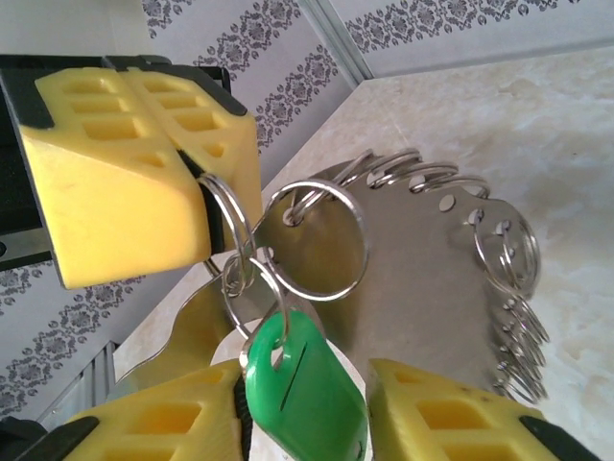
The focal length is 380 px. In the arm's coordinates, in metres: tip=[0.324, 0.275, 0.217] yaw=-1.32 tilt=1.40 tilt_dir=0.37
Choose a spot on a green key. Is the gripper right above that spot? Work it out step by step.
Green key: pixel (305, 394)
Where the gripper would land: (309, 377)
Offset right in the picture ≈ 0.006 m
Offset up in the picture ≈ -0.010 m
Picture right, in the arm's axes = (cos(yaw), sin(yaw)) = (cos(-1.32), sin(-1.32)) = (0.248, -0.969)
Picture up, in the arm's axes = (-sin(yaw), cos(yaw)) = (0.969, 0.248)
Move = offset right × picture right + offset up × picture up = 0.006 × (0.248, -0.969) + (-0.010) × (0.969, 0.248) = (-0.008, -0.008) m
New position = tip + move = (0.324, 0.275) + (-0.008, -0.008) = (0.316, 0.267) m
Distance to move = √((-0.008)² + (-0.008)²) = 0.011 m
Lined up (within 0.02 m)? 0.011 < 0.02, so yes
